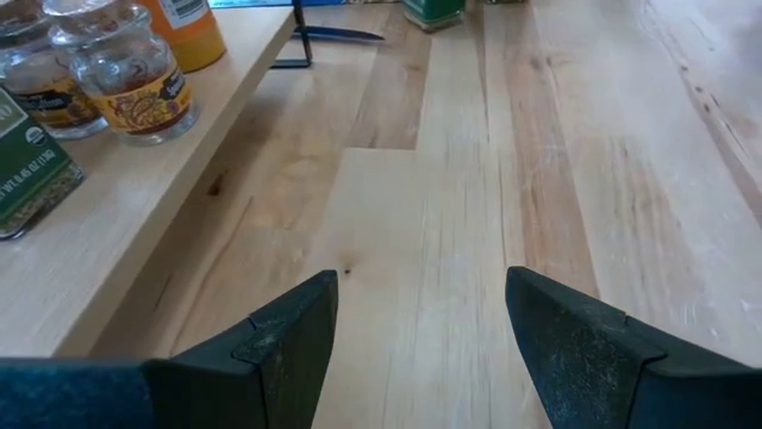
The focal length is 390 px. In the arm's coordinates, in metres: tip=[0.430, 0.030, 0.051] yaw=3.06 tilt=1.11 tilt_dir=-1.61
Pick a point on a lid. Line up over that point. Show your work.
Lid: at (86, 19)
Going straight down, the gripper lands at: (421, 365)
Error right in the picture ≈ -0.120 m
Error up in the picture ≈ 0.094 m
Picture right, in the arm's axes = (cos(yaw), sin(yaw)) = (cos(3.06), sin(3.06)) = (-0.997, 0.082)
Picture up, in the arm's axes = (-sin(yaw), cos(yaw)) = (-0.082, -0.997)
Move = error right · picture right + error up · picture up = -0.120 · (-0.997, 0.082) + 0.094 · (-0.082, -0.997) = (0.112, -0.104) m
New position = tip + move = (0.430, 0.030) + (0.112, -0.104) = (0.542, -0.074) m
Length of the move = √(0.112² + (-0.104)²) = 0.153 m
Lined up to begin with (within 0.02 m)? 0.153 ≥ 0.02, so no
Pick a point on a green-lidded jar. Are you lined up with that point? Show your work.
Green-lidded jar: at (41, 174)
Going straight down, the gripper lands at: (421, 365)
Error right in the picture ≈ -0.148 m
Error up in the picture ≈ 0.057 m
Picture right, in the arm's axes = (cos(yaw), sin(yaw)) = (cos(3.06), sin(3.06)) = (-0.997, 0.082)
Picture up, in the arm's axes = (-sin(yaw), cos(yaw)) = (-0.082, -0.997)
Move = error right · picture right + error up · picture up = -0.148 · (-0.997, 0.082) + 0.057 · (-0.082, -0.997) = (0.143, -0.069) m
New position = tip + move = (0.430, 0.030) + (0.143, -0.069) = (0.573, -0.039) m
Length of the move = √(0.143² + (-0.069)²) = 0.159 m
Lined up (within 0.02 m)? 0.159 ≥ 0.02, so no
